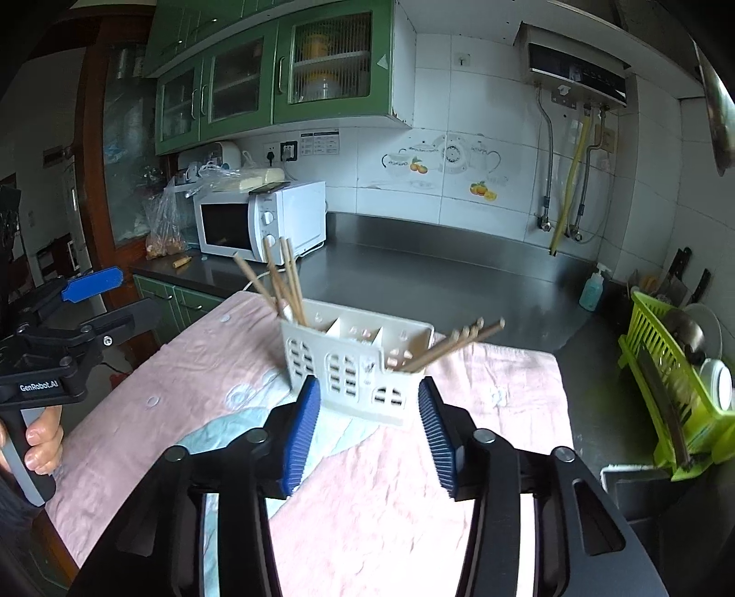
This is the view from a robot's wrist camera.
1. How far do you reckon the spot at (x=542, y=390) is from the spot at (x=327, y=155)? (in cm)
107.3
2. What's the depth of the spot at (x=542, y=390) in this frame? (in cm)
43.5
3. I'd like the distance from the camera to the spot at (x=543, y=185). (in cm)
78.8
